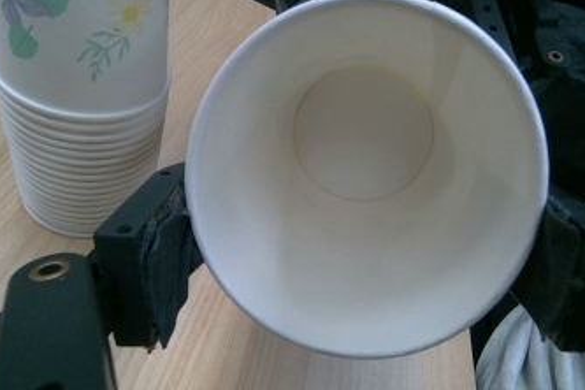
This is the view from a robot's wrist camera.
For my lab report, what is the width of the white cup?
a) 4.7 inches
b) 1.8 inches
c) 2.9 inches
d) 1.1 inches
c) 2.9 inches

